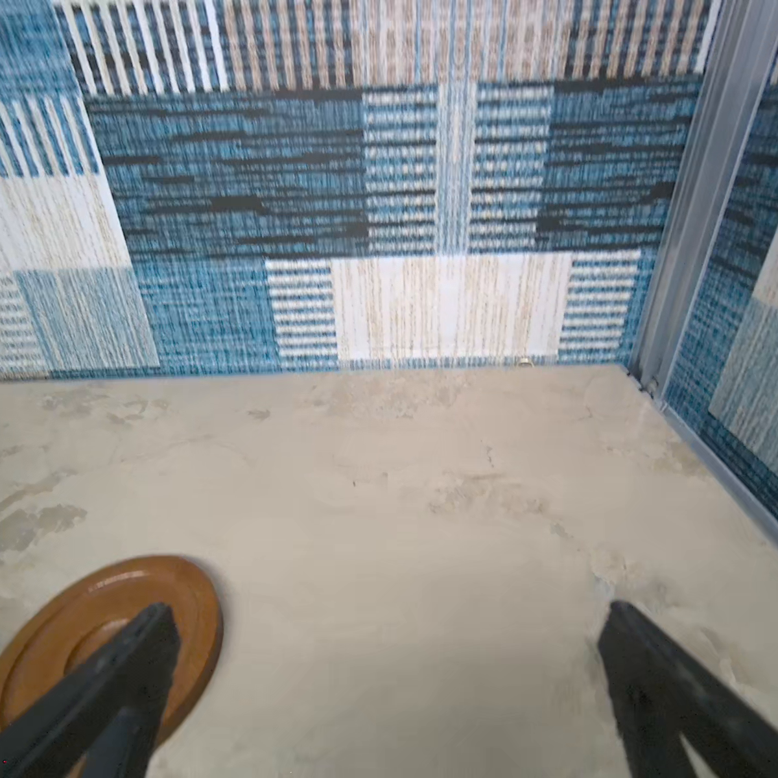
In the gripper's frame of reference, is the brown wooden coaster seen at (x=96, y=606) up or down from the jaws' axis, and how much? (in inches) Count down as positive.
5.1
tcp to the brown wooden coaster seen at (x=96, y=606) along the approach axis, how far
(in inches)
4.2
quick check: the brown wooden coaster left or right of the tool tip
left
